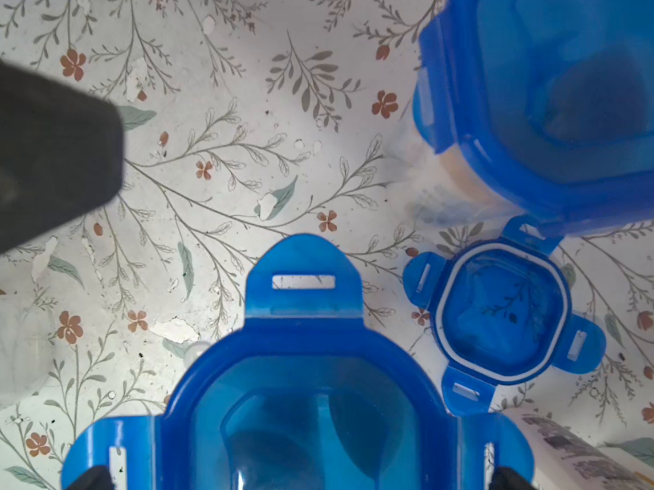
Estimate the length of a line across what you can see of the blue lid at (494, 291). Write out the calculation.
True span ≈ 8.6 cm
Opposite edges: (476, 243), (529, 379)
Apparent span = √((529 - 476)² + (379 - 243)²) = 146 px
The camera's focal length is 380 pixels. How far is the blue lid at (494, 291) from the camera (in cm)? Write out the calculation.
Depth = focal length × true span / apparent span = 380 × 8.6 / 146 = 22.4 cm
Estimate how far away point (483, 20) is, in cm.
10.3
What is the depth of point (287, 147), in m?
0.251
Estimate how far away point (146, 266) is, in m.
0.256
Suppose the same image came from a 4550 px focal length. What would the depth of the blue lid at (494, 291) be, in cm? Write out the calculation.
Depth = focal length × true span / apparent span = 4550 × 8.6 / 146 = 268.0 cm
